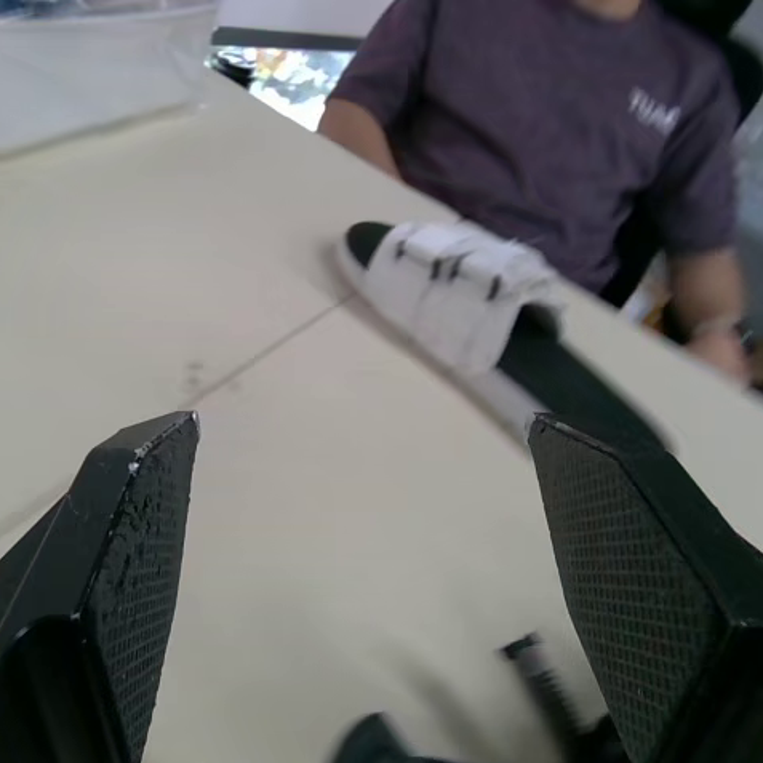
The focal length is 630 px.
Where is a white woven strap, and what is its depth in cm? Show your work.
Location: (453, 283)
Endpoints: (394, 229), (512, 327)
Span in pixels = √((512 - 394)² + (327 - 229)²) = 153 px
Actual span ≈ 9.9 cm
Depth = focal length · actual span / span in pixels = 630 · 9.9 / 153 = 40.8 cm
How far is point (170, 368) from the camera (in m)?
0.33
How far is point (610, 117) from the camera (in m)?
0.79
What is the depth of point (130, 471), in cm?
7.2
